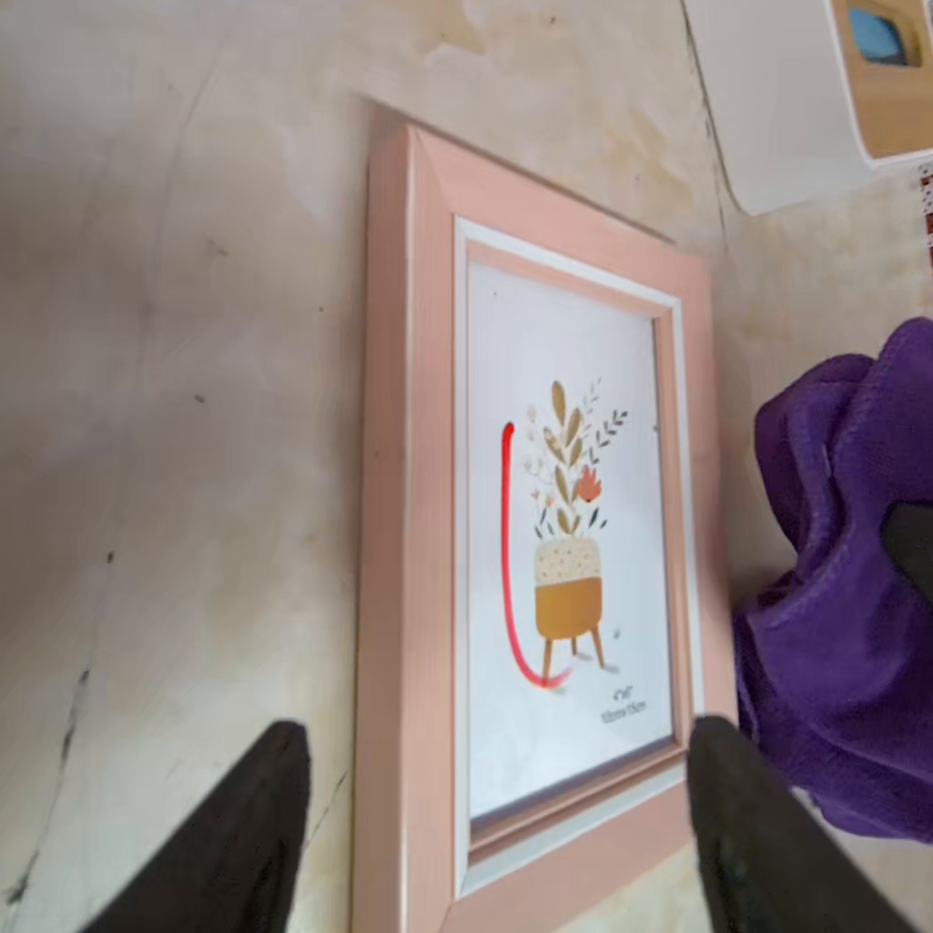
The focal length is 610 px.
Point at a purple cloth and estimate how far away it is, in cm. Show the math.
Location: (877, 715)
Endpoints: (894, 837), (916, 319)
Span in pixels = √((916 - 894)² + (837 - 319)²) = 518 px
True span ≈ 15.7 cm
Depth = focal length · true span / span in pixels = 610 · 15.7 / 518 = 18.5 cm
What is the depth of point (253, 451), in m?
0.142
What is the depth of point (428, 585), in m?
0.153
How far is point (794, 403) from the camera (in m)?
0.207
